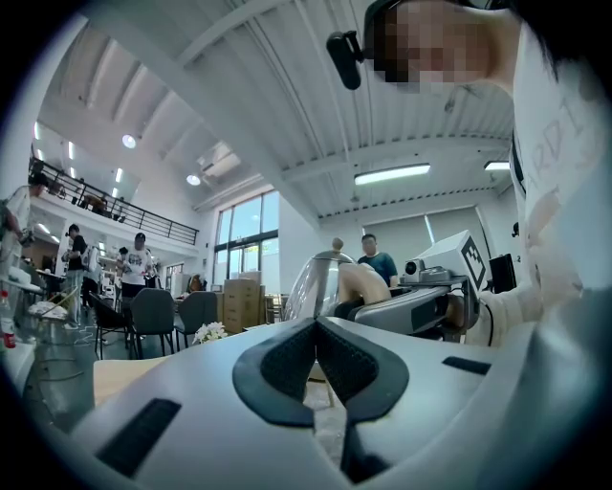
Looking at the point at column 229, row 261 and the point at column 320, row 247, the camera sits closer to the point at column 320, row 247.
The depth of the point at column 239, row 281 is 2.64 metres.
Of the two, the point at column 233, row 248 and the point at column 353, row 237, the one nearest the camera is the point at column 353, row 237.
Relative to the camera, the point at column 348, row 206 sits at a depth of 3.69 metres.
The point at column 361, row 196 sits 3.29 metres from the camera.
